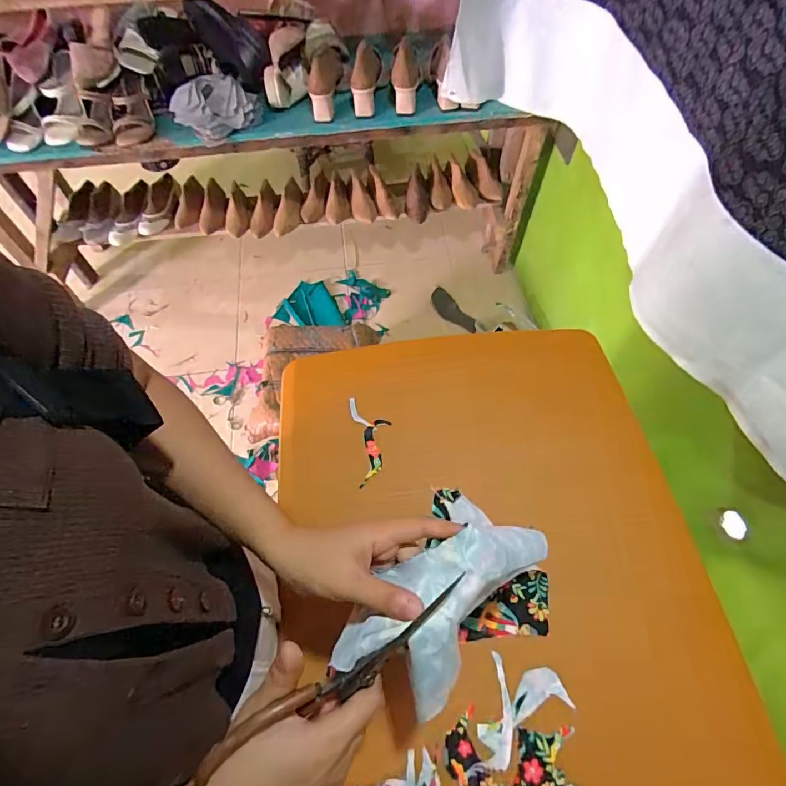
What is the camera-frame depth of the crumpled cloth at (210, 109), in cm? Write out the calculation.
Opposite edges: (175, 122), (243, 88)
Physical size across the line of sight ≈ 18.2 cm
Size in the image = sqrt((243 - 175)^2 + (122 - 88)^2) = 76 px
Focal length ≈ 440 px
Distance from the camera = focal length * physical size / size in the image = 440 * 18.2 / 76 = 105.4 cm
